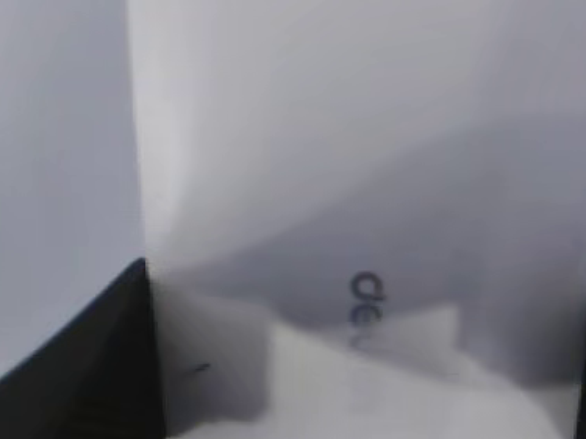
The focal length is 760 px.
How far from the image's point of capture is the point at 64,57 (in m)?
0.256

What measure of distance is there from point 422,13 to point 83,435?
0.200ft

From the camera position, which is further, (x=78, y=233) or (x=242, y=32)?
(x=78, y=233)

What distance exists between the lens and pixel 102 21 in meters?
0.252

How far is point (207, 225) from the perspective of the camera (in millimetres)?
104

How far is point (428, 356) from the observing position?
0.362 feet

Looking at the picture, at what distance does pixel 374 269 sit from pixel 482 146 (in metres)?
0.022

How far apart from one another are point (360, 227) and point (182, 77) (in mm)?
30

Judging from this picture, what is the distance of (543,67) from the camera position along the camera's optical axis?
9.3cm

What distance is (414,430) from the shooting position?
4.63 inches

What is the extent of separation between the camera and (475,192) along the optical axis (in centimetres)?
9.9

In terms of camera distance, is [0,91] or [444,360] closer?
[444,360]

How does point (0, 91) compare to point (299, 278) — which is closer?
point (299, 278)

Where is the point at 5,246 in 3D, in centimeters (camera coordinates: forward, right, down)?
(27.2, -9.5, 0.8)

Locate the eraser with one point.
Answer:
[371, 142]

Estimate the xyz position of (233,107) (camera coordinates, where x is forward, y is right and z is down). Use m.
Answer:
(0.098, -0.008, -0.014)

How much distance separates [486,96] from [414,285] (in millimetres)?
28

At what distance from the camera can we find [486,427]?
0.382ft
